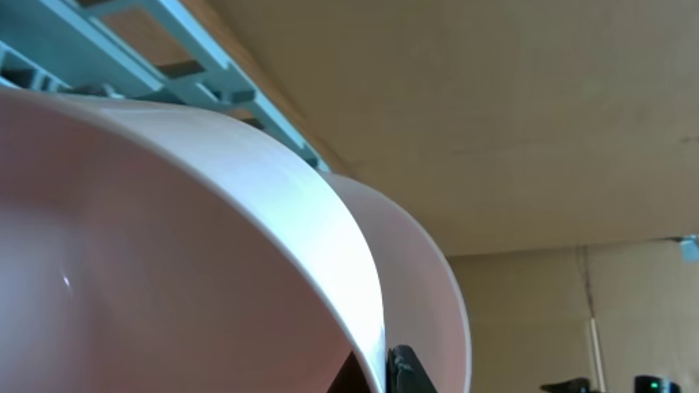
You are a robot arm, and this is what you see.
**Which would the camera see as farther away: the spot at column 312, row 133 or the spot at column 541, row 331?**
the spot at column 541, row 331

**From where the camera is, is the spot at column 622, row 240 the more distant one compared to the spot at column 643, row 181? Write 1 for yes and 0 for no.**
1

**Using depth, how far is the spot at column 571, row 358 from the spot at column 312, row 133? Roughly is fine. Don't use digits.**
one hundred five centimetres

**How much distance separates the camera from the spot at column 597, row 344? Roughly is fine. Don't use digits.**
one hundred nineteen centimetres

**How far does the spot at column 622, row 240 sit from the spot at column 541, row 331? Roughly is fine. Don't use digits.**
thirty-five centimetres

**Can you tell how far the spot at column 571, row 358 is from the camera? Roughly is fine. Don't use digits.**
one hundred nineteen centimetres

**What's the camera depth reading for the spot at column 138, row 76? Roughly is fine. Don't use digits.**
twenty-four centimetres

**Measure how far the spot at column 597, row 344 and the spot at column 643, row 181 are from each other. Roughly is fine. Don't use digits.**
sixty-four centimetres

